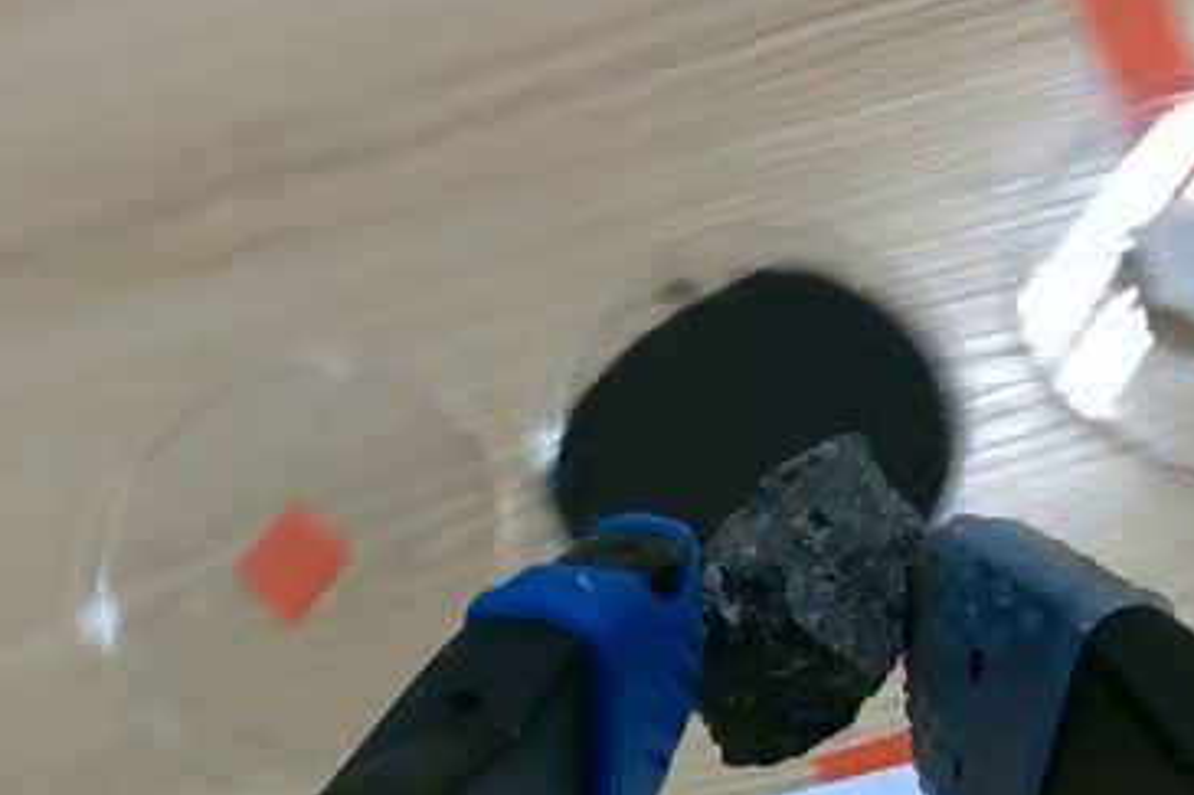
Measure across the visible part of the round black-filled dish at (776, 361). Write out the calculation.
True size: about 7.6 cm
Edge pixels: (566, 423), (940, 380)
Size in the image = sqrt((940 - 566)^2 + (423 - 380)^2) = 376 px
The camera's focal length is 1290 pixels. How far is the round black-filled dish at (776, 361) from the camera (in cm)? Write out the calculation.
Distance from the camera = focal length * true size / size in the image = 1290 * 7.6 / 376 = 26.1 cm
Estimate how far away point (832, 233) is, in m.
0.275
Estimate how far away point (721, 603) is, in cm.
15.5
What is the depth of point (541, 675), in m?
0.111
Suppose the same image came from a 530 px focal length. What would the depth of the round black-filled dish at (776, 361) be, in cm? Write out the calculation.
Distance from the camera = focal length * true size / size in the image = 530 * 7.6 / 376 = 10.7 cm
